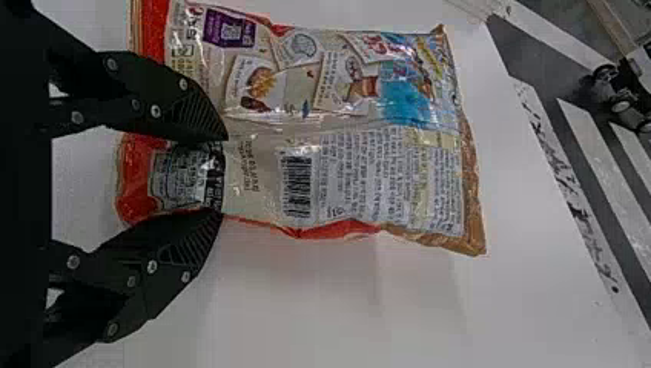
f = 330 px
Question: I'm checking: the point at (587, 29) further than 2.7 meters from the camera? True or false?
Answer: true

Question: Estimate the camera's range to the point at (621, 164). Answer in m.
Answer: 2.753

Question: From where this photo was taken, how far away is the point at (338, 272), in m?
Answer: 0.212

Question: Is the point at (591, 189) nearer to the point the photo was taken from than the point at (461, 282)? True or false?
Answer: false

